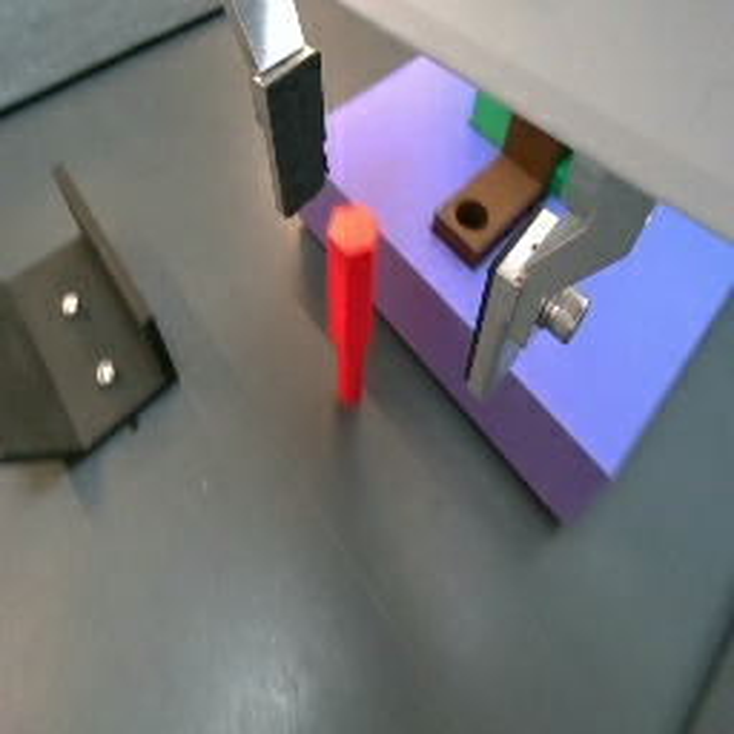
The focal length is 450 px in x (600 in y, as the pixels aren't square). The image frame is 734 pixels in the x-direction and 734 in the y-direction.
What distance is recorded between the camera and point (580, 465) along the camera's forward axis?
0.20 meters

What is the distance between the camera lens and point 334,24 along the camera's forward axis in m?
0.44

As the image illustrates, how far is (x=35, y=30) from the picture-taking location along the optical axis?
14.62 inches

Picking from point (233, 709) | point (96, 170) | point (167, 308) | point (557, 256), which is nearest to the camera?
point (557, 256)

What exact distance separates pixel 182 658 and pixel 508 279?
19.4 cm

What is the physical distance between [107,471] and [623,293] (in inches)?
11.35

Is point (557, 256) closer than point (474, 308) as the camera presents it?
Yes

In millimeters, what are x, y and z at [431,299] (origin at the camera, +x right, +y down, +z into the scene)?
(39, -27, 240)

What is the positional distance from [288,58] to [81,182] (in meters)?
0.27

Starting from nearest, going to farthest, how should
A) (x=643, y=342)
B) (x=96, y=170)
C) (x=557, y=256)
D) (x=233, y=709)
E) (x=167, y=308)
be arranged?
(x=557, y=256)
(x=233, y=709)
(x=643, y=342)
(x=167, y=308)
(x=96, y=170)

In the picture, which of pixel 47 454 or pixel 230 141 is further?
pixel 230 141

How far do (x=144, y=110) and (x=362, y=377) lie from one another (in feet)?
0.88

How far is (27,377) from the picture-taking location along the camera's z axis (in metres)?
0.25

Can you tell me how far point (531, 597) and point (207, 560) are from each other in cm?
16.4

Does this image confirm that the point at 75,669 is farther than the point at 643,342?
No

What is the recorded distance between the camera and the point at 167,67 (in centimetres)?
40.3

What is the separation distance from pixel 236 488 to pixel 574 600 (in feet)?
0.59

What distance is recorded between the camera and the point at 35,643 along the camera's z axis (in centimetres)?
20.7

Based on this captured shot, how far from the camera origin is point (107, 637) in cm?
20.9

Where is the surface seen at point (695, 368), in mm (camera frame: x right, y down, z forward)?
(216, 1, 285)

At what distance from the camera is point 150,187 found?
0.34 metres

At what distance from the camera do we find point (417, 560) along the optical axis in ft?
0.75

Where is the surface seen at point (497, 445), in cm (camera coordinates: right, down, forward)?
(7.8, 3.3, 25.1)
